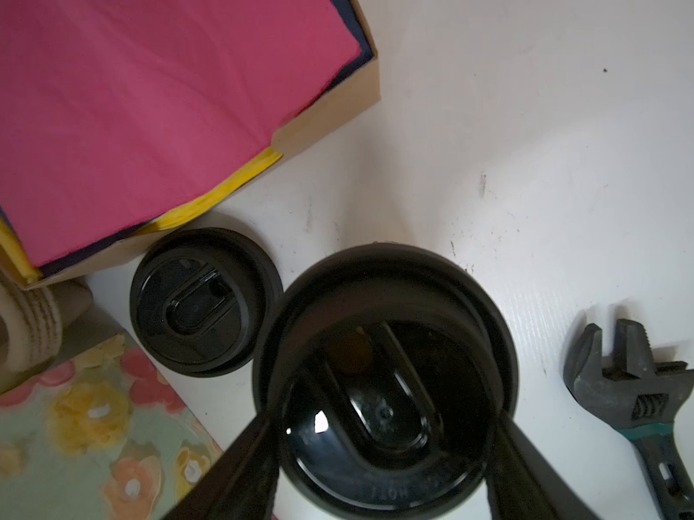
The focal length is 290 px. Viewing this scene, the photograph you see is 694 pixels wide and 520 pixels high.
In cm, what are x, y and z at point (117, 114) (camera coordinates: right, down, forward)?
(-10.4, -6.2, 14.5)

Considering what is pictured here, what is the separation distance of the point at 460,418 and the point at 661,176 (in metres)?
0.219

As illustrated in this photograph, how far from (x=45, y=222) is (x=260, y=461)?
6.46 inches

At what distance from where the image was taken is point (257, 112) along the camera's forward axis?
0.451ft

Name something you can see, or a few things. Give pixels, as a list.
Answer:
- lidded cup (406,292)

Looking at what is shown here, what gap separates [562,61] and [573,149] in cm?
5.1

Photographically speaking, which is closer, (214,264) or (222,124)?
(222,124)

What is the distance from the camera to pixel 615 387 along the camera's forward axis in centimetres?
18.4

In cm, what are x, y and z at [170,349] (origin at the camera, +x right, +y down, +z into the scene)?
(-10.8, 5.2, 19.4)

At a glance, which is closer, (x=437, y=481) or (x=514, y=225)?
(x=437, y=481)

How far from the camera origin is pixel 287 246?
20.6 cm

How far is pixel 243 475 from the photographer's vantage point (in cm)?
7.4

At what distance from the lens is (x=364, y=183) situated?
0.192 meters

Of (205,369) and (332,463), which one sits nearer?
(332,463)

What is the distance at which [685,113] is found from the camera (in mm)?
164

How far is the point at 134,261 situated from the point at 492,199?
0.247 meters

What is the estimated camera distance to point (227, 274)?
18.0 centimetres

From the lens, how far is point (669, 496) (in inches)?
7.87
